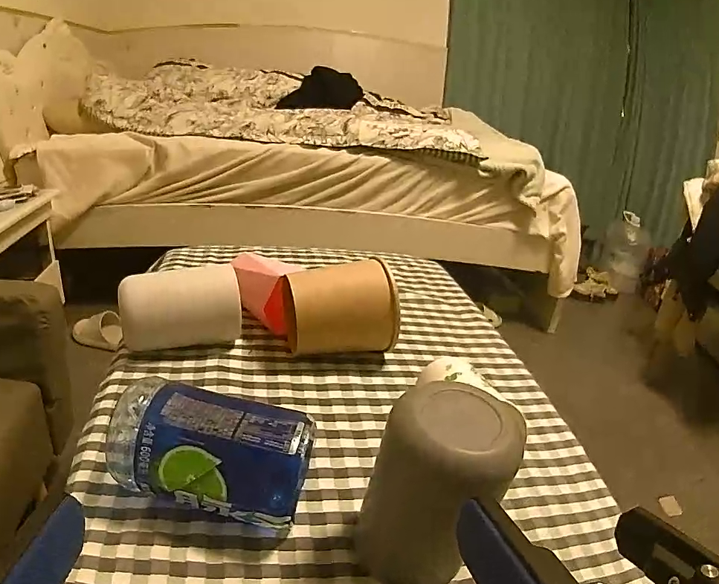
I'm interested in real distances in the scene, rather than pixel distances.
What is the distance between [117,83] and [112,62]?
1.231m

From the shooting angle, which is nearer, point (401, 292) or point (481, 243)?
point (401, 292)

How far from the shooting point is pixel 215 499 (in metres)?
0.206

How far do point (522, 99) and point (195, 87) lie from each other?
2.262 meters

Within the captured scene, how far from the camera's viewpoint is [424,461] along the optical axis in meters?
0.181

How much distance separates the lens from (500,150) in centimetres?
149.2

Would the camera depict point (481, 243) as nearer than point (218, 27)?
Yes

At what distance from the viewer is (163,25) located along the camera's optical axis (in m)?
2.275

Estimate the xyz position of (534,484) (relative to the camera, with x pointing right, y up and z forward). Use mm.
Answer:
(135, -134, 299)

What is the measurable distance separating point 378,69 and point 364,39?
0.707 feet

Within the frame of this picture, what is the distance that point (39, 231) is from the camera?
1099 mm

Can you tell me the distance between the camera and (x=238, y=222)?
1333 mm

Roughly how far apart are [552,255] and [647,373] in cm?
66.5

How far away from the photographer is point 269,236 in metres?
1.370

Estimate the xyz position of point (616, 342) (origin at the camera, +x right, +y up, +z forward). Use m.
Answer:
(1.170, -0.173, 1.822)

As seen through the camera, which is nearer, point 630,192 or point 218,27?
point 218,27

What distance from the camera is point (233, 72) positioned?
182.7cm

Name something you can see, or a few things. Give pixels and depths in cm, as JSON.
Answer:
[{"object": "brown paper cup", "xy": [343, 307], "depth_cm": 37.4}, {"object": "blue-labelled plastic bottle", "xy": [213, 454], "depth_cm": 20.9}, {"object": "white cup", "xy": [179, 308], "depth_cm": 35.5}, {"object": "pink box", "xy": [265, 293], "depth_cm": 41.2}, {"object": "bed", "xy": [287, 171], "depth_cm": 133.5}, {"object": "grey cup", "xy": [439, 484], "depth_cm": 17.9}]
